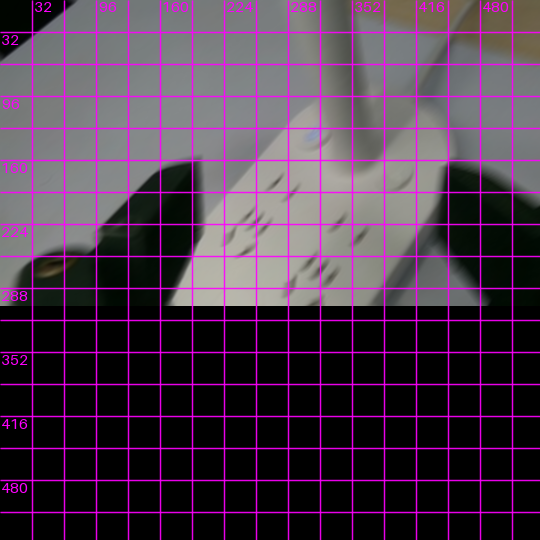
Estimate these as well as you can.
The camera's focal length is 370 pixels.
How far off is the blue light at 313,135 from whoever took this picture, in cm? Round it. Approximately 21cm
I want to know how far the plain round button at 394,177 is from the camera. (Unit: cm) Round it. Approximately 18cm
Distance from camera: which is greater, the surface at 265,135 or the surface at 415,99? The surface at 265,135
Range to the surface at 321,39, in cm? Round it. Approximately 13cm
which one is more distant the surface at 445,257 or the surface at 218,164 The surface at 218,164
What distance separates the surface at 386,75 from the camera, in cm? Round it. Approximately 26cm
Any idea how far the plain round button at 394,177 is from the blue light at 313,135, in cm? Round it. Approximately 5cm
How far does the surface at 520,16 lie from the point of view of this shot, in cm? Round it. Approximately 28cm
